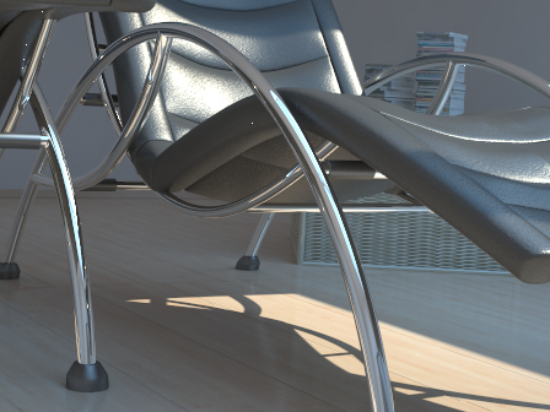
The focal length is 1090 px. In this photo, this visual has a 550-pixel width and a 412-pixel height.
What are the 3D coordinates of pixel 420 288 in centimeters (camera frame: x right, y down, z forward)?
(43, 24, 322)

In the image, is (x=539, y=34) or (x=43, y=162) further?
(x=539, y=34)

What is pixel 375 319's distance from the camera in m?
1.59

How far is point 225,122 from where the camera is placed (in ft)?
6.62

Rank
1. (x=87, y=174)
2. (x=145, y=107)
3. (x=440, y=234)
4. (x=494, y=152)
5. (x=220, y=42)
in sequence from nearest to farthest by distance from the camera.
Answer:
(x=494, y=152) < (x=220, y=42) < (x=145, y=107) < (x=87, y=174) < (x=440, y=234)

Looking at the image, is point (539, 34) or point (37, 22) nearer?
point (37, 22)

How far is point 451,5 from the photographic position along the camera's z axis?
477 centimetres

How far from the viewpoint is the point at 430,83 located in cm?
371

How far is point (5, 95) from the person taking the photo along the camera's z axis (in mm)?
2238

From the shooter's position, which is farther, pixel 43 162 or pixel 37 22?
pixel 43 162

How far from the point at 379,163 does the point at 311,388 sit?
1.84 ft

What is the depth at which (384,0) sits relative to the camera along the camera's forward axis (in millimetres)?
5177

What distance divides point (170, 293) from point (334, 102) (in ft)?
4.19

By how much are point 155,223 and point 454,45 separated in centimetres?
150

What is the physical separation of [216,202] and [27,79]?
3515 millimetres

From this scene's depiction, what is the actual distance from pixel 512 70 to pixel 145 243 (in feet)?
6.00

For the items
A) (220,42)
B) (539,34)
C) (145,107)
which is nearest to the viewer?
(220,42)

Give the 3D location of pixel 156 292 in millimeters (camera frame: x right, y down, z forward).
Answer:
(-314, 228, 2919)

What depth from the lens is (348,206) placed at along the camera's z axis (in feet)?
7.18

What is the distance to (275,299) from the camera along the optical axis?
291 cm

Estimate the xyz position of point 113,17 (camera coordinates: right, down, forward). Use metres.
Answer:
(-0.38, -0.44, 2.53)

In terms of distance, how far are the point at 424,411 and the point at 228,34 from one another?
120 centimetres

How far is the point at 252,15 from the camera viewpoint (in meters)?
2.82
